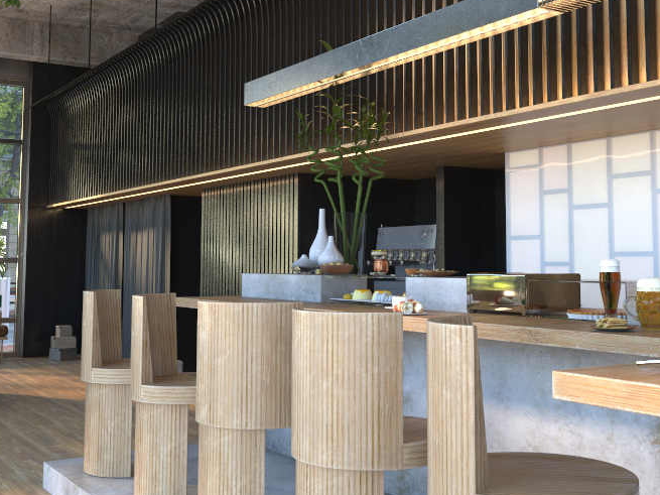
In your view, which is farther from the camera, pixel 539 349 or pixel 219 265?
pixel 219 265

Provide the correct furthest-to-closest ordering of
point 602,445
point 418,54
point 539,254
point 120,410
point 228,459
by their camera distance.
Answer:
point 539,254, point 120,410, point 418,54, point 228,459, point 602,445

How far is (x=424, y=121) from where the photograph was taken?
5.21 m

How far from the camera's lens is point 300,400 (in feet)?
9.62

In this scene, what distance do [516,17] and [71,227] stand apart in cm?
1001

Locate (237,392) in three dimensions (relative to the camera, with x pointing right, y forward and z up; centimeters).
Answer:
(-35, 350, -55)

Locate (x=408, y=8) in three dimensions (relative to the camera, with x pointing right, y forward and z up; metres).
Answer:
(0.48, 5.39, 1.47)

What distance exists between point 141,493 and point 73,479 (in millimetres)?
772

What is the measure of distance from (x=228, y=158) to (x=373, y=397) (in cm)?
509

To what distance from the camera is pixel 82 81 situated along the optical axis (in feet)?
35.9

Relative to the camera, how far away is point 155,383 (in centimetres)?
423

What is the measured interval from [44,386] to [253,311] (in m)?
6.66

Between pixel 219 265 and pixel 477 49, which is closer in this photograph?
pixel 477 49

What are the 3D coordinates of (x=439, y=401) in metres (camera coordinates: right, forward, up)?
(0.28, 2.30, -0.39)

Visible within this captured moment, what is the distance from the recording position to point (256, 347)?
11.5 ft

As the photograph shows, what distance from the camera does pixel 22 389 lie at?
928cm

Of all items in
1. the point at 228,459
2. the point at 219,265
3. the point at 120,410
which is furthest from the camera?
the point at 219,265

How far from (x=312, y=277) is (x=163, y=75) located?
453 cm

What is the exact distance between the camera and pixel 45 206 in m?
12.5

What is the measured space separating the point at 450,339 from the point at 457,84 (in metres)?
2.95

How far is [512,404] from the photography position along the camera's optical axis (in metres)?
3.71

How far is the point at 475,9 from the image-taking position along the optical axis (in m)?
3.92

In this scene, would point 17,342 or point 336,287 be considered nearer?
point 336,287
